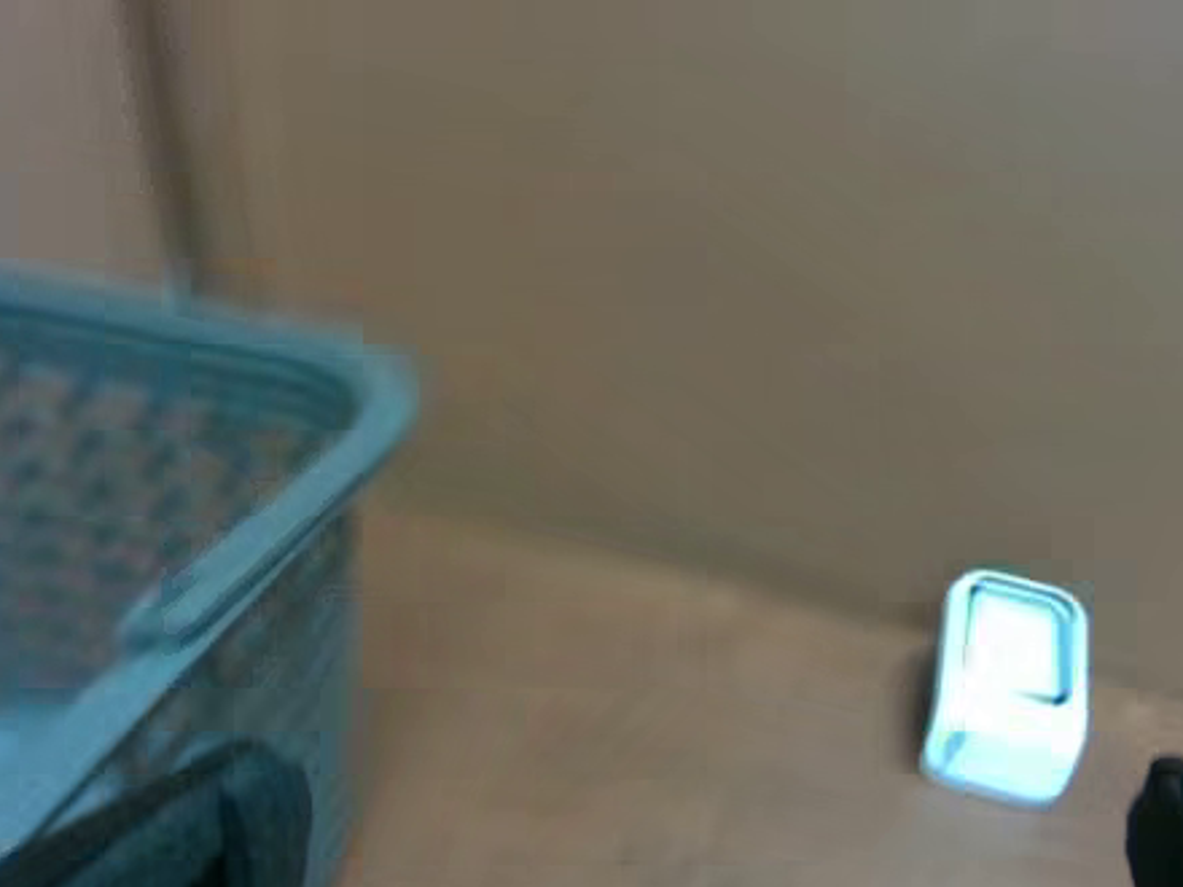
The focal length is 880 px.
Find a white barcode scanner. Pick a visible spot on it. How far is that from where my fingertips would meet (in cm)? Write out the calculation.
Where the fingertips would meet: at (701, 796), depth ≈ 9.5 cm
White barcode scanner: at (1006, 689), depth ≈ 54.8 cm
Forward = object depth − fingertip depth = 54.8 − 9.5 = 45.3 cm
Right of the fingertips ≈ 18.7 cm
Down from the fingertips ≈ 9.3 cm
Total distance = √(forward² + right² + down²) = √(45.3² + 18.7² + 9.3²) = 49.9 cm
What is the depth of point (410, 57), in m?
0.574
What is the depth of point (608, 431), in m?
0.685
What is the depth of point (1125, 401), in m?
0.574
